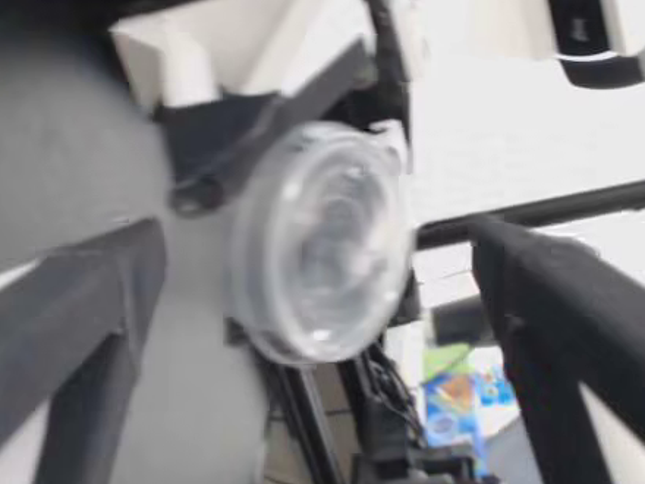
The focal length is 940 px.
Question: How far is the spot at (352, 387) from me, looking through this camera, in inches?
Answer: ~34.1 in

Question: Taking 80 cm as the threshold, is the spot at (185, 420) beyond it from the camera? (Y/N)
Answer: N

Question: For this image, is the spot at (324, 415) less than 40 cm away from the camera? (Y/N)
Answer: N

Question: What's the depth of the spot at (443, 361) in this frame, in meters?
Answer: ~1.371 m

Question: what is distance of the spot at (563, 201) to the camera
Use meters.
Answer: ~0.755 m

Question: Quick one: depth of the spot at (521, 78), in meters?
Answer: ~0.745 m

